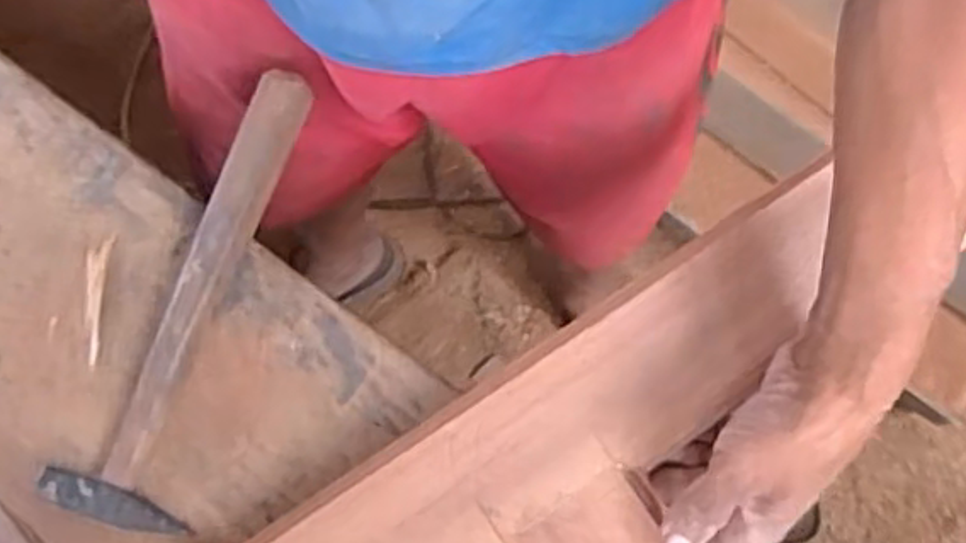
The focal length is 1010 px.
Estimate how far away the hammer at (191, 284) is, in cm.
59.4
